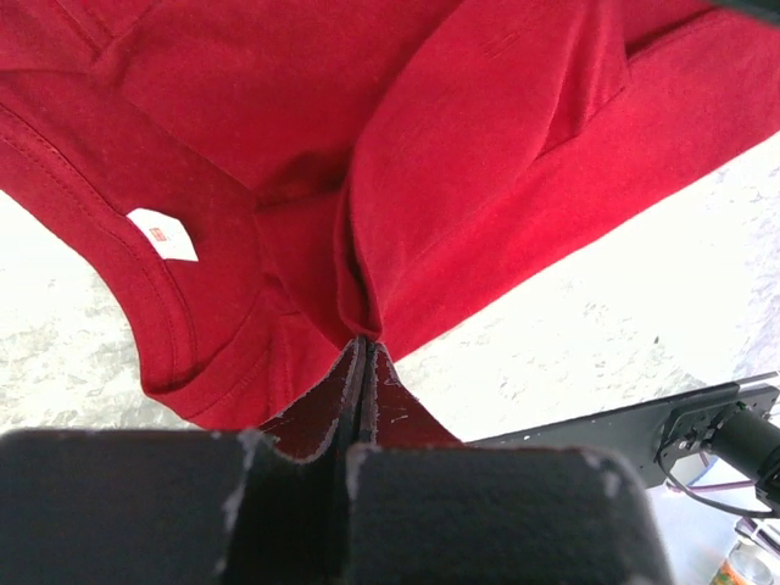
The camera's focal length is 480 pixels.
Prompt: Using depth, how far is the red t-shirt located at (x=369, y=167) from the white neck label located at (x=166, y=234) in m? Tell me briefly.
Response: 0.093 metres or so.

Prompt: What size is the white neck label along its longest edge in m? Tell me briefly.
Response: 0.028 metres or so.

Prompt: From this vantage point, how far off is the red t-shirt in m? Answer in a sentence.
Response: I'd estimate 0.194 metres.

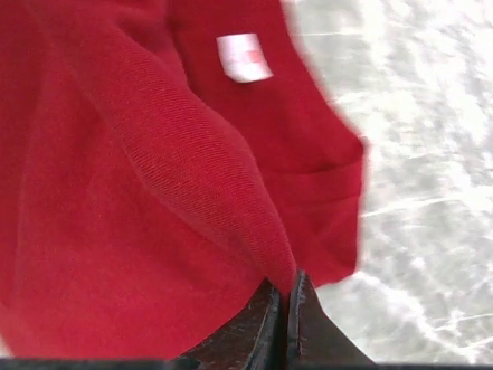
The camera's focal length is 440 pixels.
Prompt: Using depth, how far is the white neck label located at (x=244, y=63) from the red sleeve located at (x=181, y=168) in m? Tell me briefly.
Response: 0.117 metres or so.

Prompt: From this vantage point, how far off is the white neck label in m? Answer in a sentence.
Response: I'd estimate 0.246 metres.

